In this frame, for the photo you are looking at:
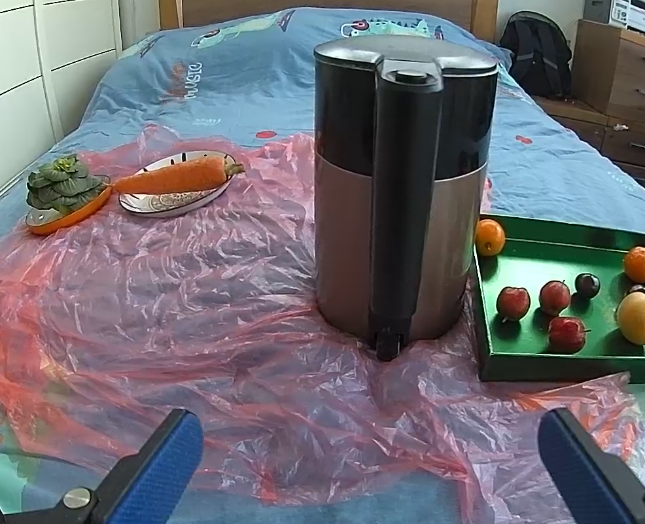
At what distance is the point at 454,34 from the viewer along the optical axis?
129.3 cm

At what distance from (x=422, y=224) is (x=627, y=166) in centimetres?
189.2

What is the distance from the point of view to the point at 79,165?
595 millimetres

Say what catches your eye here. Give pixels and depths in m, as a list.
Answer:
- dark plum (587, 284): 0.347 m
- pink plastic sheet (154, 314): 0.377 m
- green tray (611, 367): 0.261 m
- large yellow fruit (641, 318): 0.281 m
- silver plate (167, 203): 0.584 m
- orange dish (72, 216): 0.549 m

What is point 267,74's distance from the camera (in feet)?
3.708

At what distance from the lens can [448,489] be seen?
0.725ft

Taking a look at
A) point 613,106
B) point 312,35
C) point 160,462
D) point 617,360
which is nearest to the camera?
point 160,462

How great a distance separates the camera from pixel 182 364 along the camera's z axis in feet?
1.068

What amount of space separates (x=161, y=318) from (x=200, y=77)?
3.472 ft

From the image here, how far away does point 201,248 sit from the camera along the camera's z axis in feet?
1.487

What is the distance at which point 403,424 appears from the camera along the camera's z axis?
0.843 feet

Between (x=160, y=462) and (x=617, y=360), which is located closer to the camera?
(x=160, y=462)

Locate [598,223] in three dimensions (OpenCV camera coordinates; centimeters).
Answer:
(38.2, -6.2, 46.6)

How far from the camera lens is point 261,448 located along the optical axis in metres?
0.258

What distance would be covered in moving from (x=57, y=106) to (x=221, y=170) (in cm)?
128.8

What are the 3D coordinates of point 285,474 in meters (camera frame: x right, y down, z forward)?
(-0.028, 0.141, 0.243)

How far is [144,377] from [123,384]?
2.2cm

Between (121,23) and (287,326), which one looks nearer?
(287,326)
